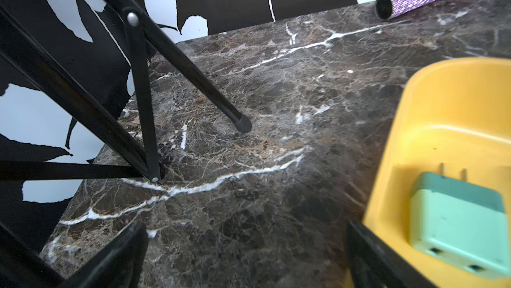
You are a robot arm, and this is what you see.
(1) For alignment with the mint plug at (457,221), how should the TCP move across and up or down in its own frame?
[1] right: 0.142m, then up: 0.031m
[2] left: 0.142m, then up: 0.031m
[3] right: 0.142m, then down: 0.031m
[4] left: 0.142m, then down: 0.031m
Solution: [3]
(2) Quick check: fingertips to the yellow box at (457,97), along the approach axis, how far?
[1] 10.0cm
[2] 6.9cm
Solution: [1]
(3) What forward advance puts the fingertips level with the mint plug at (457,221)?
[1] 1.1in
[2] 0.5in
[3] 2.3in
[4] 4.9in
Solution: [1]
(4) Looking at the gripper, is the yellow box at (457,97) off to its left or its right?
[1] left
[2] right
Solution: [2]
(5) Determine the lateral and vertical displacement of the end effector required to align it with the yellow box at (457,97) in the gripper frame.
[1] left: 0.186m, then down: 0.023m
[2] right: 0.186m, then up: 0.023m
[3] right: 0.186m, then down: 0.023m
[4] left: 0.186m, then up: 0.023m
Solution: [2]
